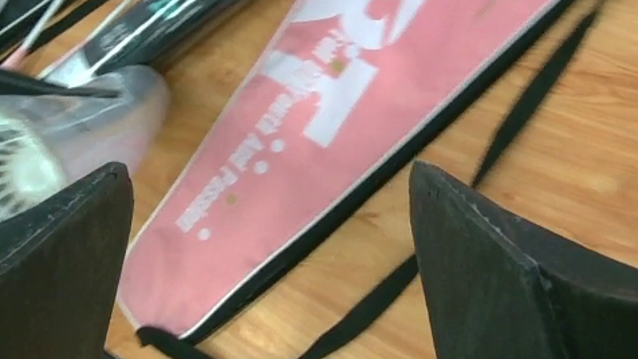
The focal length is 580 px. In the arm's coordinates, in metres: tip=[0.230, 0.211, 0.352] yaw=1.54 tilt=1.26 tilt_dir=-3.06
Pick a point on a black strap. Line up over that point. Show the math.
Black strap: at (388, 290)
Where the gripper would land: (410, 272)
Offset right in the image ≈ -0.020 m
Offset up in the image ≈ -0.013 m
Image right, in the arm's axes = (cos(yaw), sin(yaw)) = (cos(1.54), sin(1.54)) = (0.031, 1.000)
Image up, in the arm's axes = (-sin(yaw), cos(yaw)) = (-1.000, 0.031)
Move = offset right · image right + offset up · image up = -0.020 · (0.031, 1.000) + (-0.013) · (-1.000, 0.031) = (0.012, -0.020) m
Target = tip + move = (0.230, 0.211) + (0.012, -0.020) = (0.242, 0.191) m
Distance to move = √(0.012² + (-0.020)²) = 0.023 m
Lined up already (within 0.02 m)? 0.023 ≥ 0.02, so no
